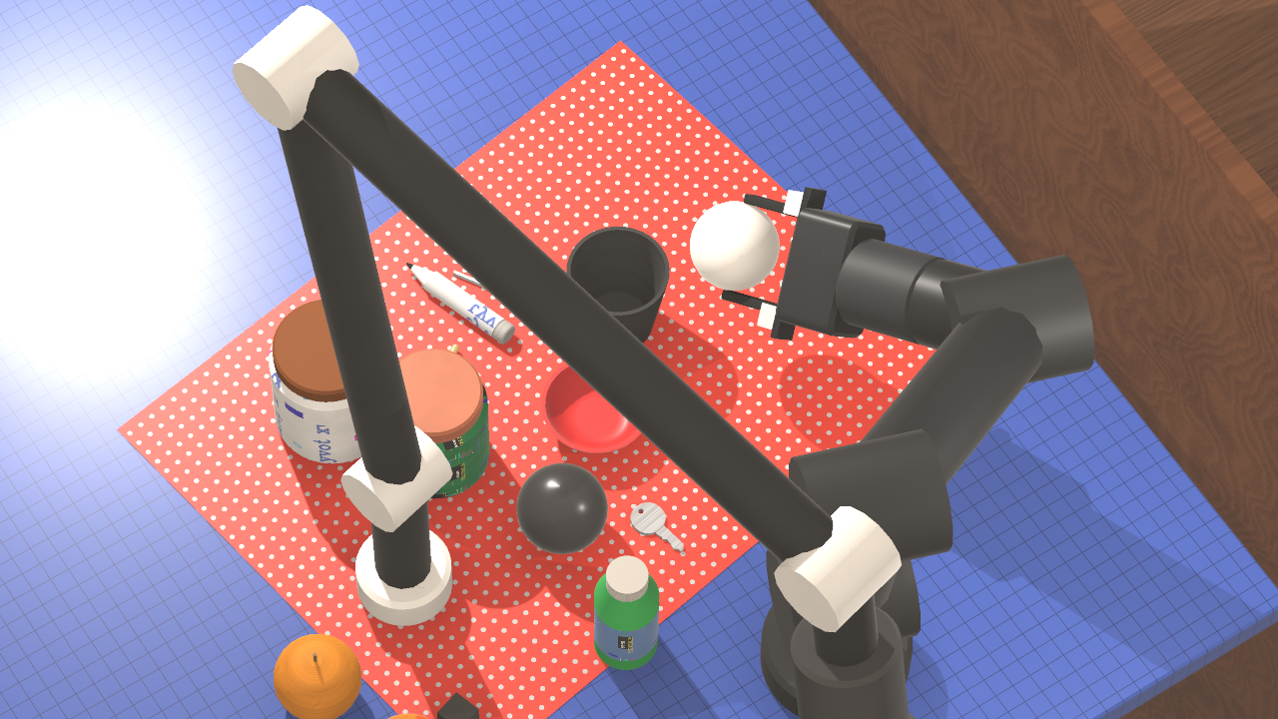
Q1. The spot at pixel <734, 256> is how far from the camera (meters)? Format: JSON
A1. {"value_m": 3.31}

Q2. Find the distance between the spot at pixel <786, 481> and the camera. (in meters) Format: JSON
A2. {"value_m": 2.77}

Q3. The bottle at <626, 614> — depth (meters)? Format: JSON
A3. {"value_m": 3.22}

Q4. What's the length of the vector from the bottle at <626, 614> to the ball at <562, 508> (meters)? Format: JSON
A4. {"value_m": 0.11}

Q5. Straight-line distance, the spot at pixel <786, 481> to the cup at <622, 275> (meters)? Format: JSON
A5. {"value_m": 0.68}

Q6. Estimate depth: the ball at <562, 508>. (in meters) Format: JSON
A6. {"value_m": 3.28}

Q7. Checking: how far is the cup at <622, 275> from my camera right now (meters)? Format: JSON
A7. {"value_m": 3.42}

